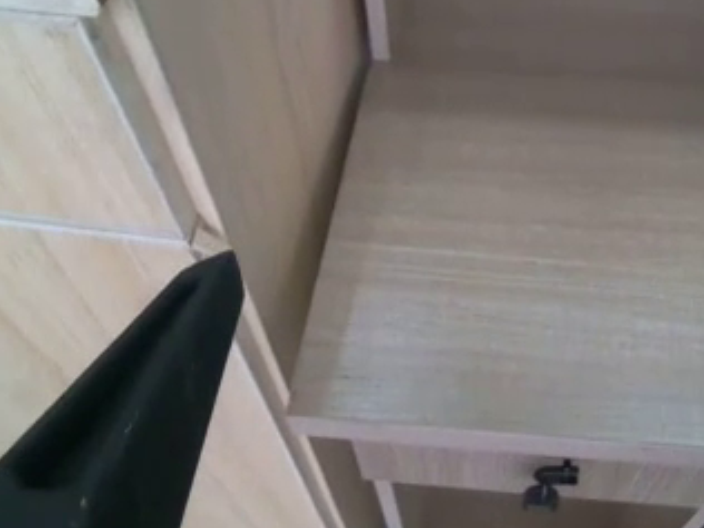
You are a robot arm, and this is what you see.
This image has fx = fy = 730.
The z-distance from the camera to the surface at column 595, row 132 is 22 inches.
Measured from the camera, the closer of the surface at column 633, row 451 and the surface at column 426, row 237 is the surface at column 633, row 451.
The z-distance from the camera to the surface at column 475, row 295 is 19 inches.
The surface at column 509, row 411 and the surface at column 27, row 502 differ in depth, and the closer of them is the surface at column 27, row 502.
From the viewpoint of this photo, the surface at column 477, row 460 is 18 inches away.
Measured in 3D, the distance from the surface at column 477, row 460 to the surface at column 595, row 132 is 10 inches.
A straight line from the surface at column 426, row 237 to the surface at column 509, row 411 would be 5 inches long.
